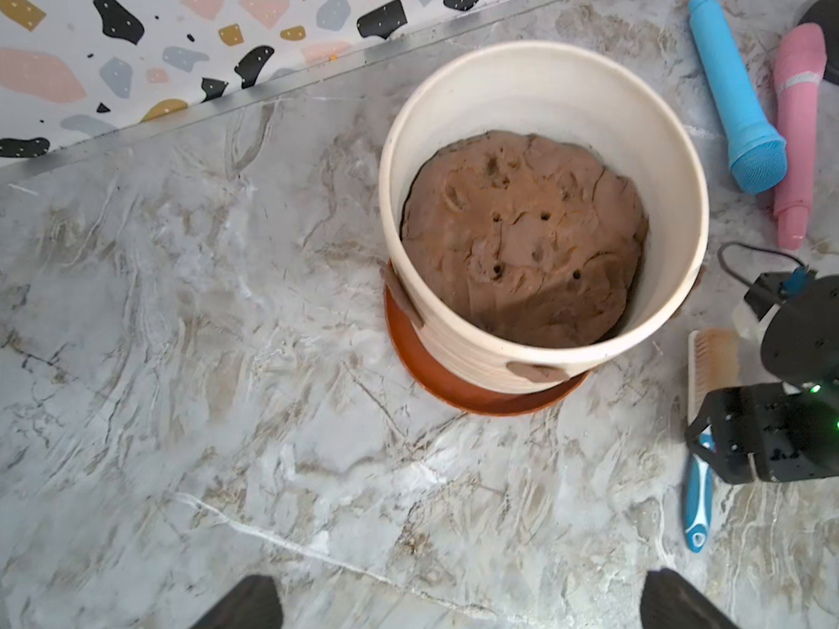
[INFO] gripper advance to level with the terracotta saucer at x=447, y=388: 273 millimetres
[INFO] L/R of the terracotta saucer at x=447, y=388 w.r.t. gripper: left
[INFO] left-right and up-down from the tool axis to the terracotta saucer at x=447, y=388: 14 millimetres left, then 114 millimetres down
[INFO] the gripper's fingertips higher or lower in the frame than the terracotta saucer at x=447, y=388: lower
